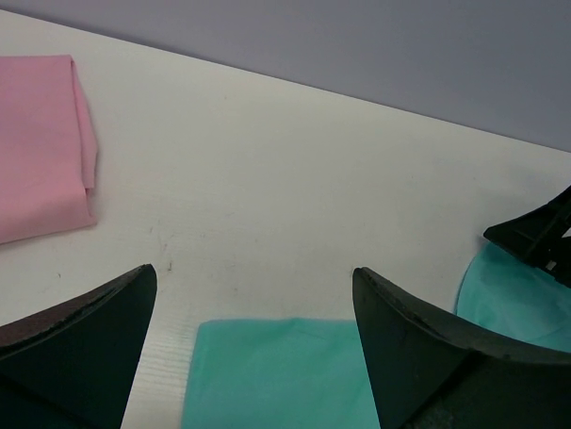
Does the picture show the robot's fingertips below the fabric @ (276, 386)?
no
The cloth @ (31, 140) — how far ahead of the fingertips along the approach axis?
about 19.5 cm
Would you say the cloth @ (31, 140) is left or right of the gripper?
left
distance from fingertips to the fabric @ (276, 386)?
about 21.7 cm
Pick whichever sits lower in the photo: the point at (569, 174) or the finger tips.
the finger tips
